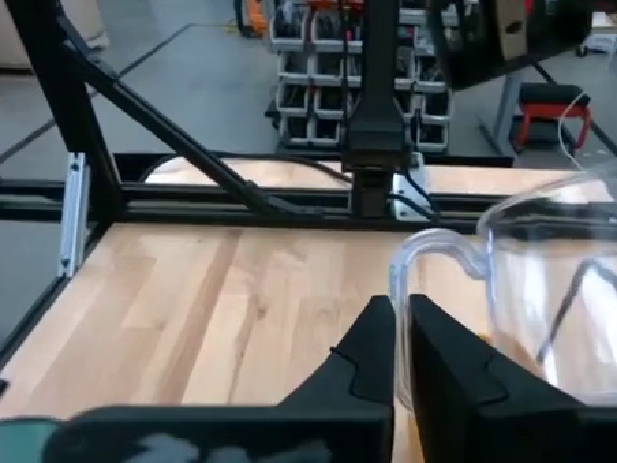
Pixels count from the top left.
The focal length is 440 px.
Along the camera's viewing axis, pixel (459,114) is 2.83 metres out.
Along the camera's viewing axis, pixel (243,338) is 0.47 metres out.
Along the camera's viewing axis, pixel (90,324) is 0.50 metres out.
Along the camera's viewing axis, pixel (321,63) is 2.09 metres out.
